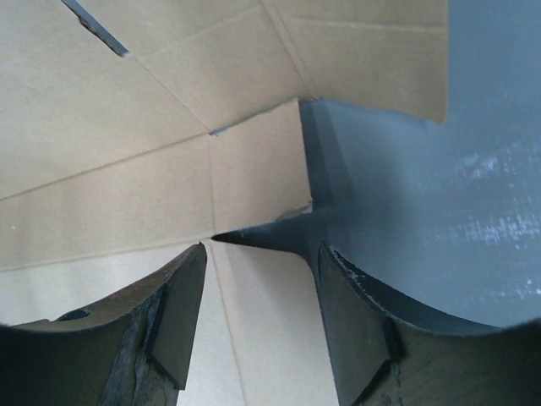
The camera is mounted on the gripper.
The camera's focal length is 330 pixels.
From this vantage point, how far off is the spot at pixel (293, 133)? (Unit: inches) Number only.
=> 6.3
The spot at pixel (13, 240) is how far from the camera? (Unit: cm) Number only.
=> 26.3
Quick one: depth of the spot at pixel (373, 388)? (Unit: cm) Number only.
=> 7.4
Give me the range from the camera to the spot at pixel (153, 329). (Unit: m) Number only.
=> 0.078
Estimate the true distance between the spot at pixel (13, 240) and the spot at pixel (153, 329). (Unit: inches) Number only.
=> 10.1
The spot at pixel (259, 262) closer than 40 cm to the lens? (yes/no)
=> yes
